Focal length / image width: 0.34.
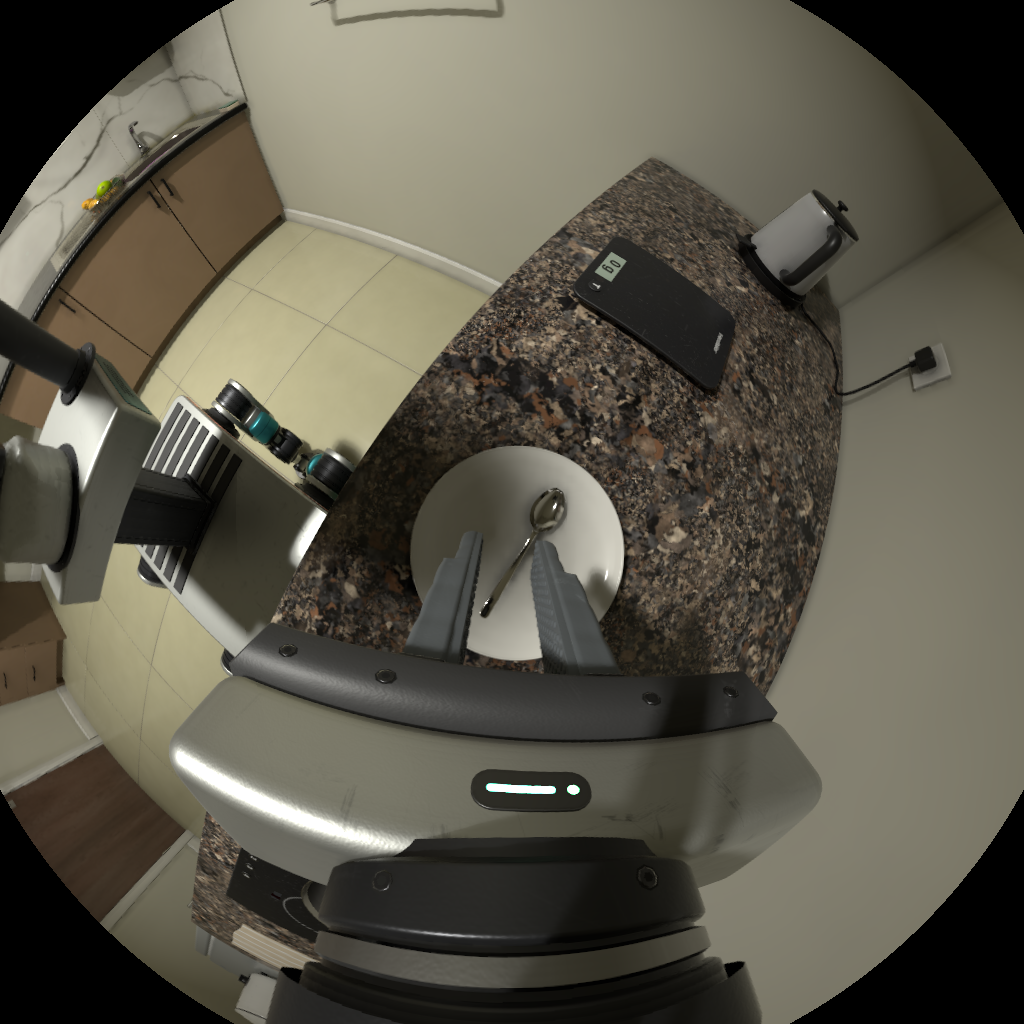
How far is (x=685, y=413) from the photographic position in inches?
14.86

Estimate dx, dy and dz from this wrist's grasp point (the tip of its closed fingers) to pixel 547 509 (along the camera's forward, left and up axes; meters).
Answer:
(0.125, -0.037, 0.028)

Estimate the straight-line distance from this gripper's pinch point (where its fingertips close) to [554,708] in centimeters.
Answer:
14.5

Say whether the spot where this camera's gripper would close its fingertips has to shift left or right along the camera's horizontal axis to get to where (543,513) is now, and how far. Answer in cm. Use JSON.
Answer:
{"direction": "right", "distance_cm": 3.3}

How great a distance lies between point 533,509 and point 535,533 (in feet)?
0.078

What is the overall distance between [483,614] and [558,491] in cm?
13.5

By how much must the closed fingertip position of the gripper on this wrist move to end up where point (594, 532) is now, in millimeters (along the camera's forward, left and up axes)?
(128, -83, 6)

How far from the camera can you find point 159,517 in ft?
1.205

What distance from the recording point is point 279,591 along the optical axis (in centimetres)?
51.4

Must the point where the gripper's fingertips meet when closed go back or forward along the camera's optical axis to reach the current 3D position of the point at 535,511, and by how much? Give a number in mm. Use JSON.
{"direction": "forward", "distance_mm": 121}

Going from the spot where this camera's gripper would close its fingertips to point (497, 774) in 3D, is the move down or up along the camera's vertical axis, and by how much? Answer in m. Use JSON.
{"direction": "down", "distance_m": 0.016}

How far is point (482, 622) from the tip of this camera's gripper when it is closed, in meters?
0.132

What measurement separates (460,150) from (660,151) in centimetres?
60.5

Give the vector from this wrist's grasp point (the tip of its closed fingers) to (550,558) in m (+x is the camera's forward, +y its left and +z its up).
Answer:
(-0.030, -0.022, 0.002)

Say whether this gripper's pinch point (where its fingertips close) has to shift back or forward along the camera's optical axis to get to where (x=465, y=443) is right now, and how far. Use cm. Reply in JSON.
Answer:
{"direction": "forward", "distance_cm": 12.9}

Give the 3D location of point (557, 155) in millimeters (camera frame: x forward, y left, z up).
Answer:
(583, -121, 949)

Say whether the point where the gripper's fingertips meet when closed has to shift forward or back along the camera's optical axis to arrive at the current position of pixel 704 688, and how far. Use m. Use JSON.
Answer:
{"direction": "back", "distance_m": 0.136}

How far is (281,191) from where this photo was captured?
0.992 m

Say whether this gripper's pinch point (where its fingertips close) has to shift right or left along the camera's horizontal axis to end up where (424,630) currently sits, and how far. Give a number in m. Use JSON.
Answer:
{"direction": "left", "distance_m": 0.024}

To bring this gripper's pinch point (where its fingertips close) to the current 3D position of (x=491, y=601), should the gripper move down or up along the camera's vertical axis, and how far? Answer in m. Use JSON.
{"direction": "down", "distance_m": 0.057}
